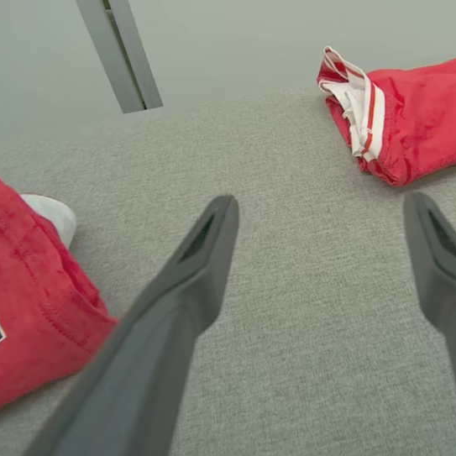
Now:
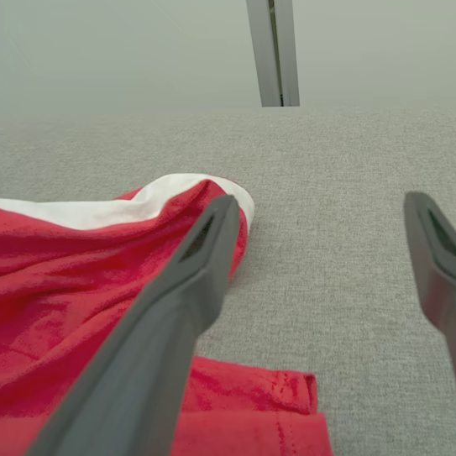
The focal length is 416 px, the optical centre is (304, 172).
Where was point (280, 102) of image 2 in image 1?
[142, 107]
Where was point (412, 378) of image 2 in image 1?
[228, 336]
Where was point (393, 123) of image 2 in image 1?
[231, 109]
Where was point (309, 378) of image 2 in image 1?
hidden
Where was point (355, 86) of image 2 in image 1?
[215, 80]
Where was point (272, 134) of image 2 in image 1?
[108, 141]
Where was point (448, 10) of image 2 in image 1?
out of view
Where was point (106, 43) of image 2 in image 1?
out of view
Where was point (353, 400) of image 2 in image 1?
hidden
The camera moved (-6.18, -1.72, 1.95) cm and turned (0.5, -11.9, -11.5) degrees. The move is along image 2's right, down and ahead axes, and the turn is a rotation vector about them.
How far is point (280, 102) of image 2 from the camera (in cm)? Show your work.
Same point in image 1: (142, 107)
Lens distortion: small
Without the rotation = (142, 107) rotated by (-0.5, 11.9, 11.5) degrees = (250, 93)
Parallax in x = 250 - 280 = -30 px
Pixels from centre = 250 - 304 = -54 px
Depth = (focal length * move right - pixels from centre * move ahead) / parallax = (416 * (-6.18) - (-54) * 1.95) / (-30) = (-2570.88 - (-105.3)) / (-30) = -2465.58 / (-30) = 82.2 cm
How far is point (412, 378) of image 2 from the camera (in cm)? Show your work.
Same point in image 1: (228, 336)
Lens distortion: small
Without the rotation = (228, 336) rotated by (-0.5, 11.9, 11.5) degrees = (284, 327)
Parallax in x = 284 - 412 = -128 px
Pixels from centre = 284 - 304 = -20 px
Depth = (focal length * move right - pixels from centre * move ahead) / parallax = (416 * (-6.18) - (-20) * 1.95) / (-128) = (-2570.88 - (-39)) / (-128) = -2531.88 / (-128) = 19.8 cm
